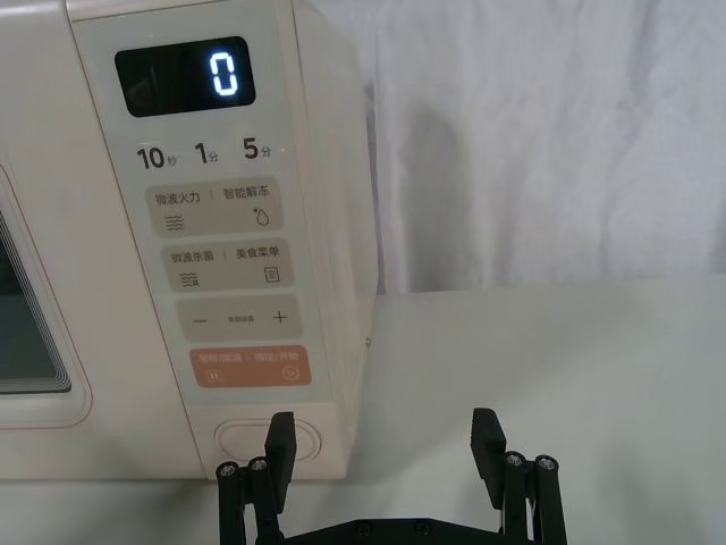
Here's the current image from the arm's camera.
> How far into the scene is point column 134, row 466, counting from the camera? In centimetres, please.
Estimated at 25.4 cm.
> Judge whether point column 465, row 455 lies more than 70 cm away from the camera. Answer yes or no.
No.
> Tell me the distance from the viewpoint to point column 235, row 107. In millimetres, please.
Maybe 172 mm.
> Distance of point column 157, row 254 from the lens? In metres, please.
It's roughly 0.199 m from the lens.
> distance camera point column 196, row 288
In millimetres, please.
Point column 196, row 288 sits about 203 mm away.
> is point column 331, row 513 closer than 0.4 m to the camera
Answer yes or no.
Yes.
